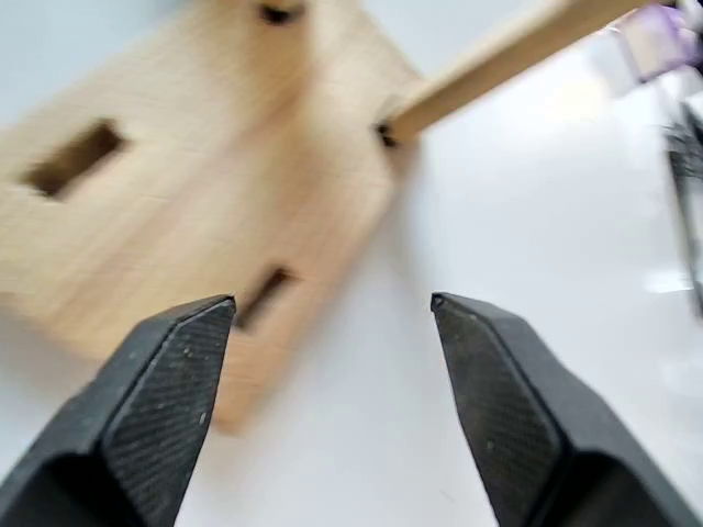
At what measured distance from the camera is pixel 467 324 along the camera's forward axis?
0.078m

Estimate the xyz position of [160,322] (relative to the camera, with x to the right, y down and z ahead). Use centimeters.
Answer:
(-3.9, 0.8, 7.1)

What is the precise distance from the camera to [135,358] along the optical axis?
61mm

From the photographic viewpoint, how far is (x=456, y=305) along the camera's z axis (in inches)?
3.42

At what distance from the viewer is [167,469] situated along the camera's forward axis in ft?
0.211

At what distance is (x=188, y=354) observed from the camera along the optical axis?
0.238 feet

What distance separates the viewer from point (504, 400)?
62mm

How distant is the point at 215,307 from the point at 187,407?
0.025m

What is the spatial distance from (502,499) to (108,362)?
0.078 m

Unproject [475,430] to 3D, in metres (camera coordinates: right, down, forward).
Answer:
(0.029, 0.033, 0.075)

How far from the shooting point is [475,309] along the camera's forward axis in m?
0.079

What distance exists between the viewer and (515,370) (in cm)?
6.0

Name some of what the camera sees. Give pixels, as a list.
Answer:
- board (199,210)

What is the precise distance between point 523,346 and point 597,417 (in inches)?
0.61
